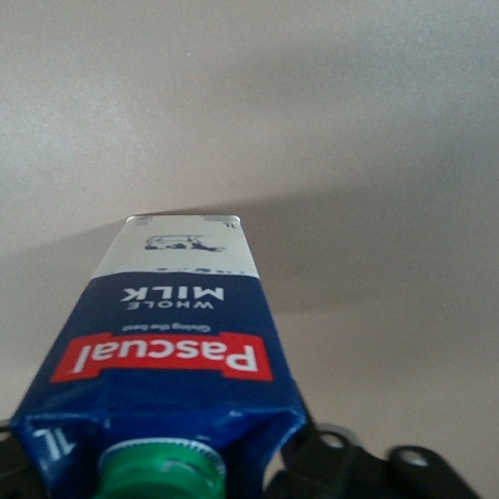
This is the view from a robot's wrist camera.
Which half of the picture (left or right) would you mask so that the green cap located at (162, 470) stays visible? Right
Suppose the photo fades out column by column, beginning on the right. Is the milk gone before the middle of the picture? No
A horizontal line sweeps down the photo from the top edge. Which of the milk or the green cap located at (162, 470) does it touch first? The milk
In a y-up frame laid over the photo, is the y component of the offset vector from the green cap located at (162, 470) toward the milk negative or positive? Positive
